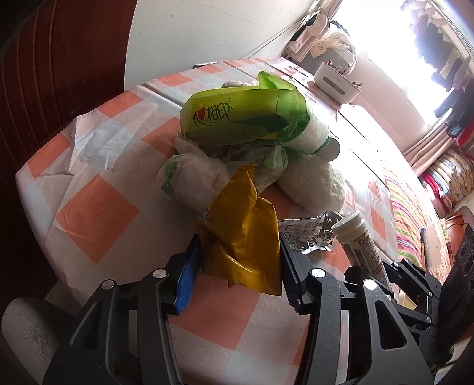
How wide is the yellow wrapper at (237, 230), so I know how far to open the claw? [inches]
around 1.8 inches
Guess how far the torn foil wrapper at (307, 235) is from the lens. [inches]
around 6.1 inches
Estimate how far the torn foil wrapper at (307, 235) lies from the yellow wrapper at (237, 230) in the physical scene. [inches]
around 3.5 inches
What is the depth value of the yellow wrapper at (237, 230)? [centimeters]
around 9.5 centimeters
